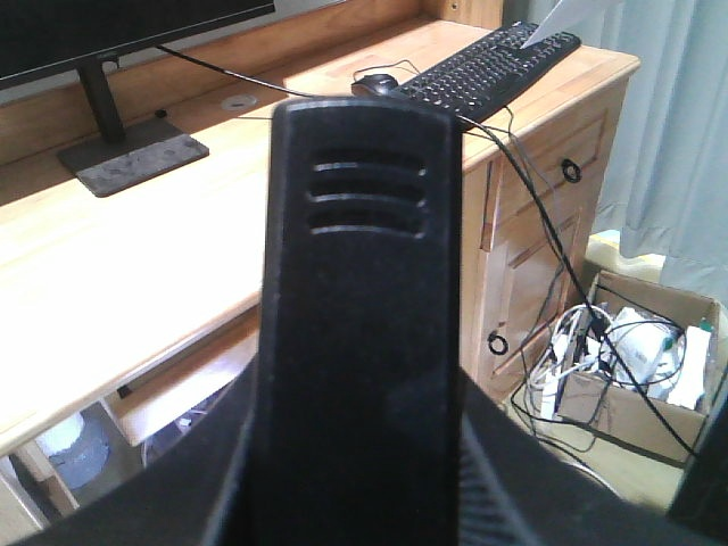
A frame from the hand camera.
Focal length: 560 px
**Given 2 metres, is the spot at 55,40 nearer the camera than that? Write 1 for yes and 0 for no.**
1

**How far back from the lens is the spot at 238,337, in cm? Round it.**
60 centimetres

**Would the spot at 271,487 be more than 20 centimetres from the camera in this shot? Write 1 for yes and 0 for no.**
0

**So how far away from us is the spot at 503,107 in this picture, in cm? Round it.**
89 centimetres

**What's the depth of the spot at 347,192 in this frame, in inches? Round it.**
4 inches

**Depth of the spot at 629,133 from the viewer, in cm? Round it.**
151 centimetres

